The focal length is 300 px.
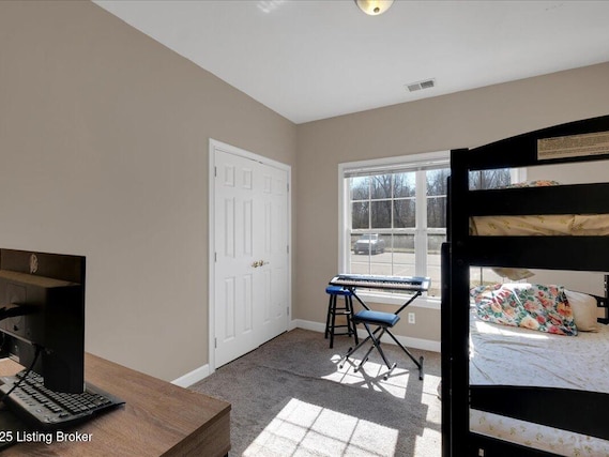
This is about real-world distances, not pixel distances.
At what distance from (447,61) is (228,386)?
352 centimetres

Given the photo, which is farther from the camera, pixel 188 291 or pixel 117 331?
pixel 188 291

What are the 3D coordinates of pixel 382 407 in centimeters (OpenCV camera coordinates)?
(60, 138, 227)

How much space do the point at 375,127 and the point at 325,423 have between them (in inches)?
125

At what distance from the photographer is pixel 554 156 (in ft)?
2.79

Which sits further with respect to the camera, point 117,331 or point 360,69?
point 360,69

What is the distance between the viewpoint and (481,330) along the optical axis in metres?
2.32

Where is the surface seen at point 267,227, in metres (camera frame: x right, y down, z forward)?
(-0.46, -0.01, 3.71)

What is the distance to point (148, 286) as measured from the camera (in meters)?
2.38

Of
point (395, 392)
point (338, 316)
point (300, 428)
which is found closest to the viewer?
point (300, 428)

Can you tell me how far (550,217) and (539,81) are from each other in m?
2.89

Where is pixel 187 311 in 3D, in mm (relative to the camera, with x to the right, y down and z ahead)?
(-1038, 746, 2695)

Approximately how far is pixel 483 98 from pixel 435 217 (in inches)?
53.0

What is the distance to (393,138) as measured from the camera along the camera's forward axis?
3.59 meters

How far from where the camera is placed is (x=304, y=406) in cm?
231

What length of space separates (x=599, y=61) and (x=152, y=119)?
397 cm

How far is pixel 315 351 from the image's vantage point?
3.37 m

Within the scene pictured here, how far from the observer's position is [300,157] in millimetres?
4263

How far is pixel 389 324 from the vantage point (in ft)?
8.78

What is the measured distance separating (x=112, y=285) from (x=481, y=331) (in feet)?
9.09

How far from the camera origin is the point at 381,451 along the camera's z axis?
1.82 metres

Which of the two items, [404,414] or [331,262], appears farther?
[331,262]

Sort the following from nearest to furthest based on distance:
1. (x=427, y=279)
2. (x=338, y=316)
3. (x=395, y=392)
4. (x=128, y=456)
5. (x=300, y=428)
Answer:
(x=128, y=456) < (x=300, y=428) < (x=395, y=392) < (x=427, y=279) < (x=338, y=316)
